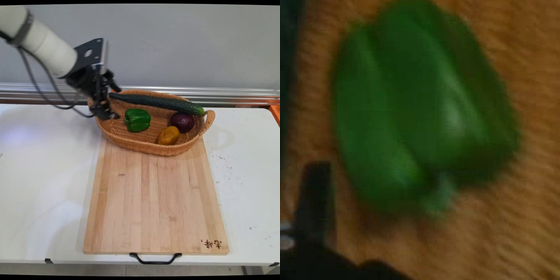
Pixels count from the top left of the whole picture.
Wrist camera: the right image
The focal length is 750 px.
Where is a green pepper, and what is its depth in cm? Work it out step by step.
Position in the image: (421, 105)
Opposite edges: (362, 22), (458, 188)
Size in the image = √((458 − 362)² + (188 − 22)²) = 192 px
Actual size ≈ 8.4 cm
Depth = focal length × actual size / size in the image = 750 × 8.4 / 192 = 32.8 cm
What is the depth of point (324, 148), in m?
0.357
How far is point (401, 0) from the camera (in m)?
0.330
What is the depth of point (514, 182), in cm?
32.8
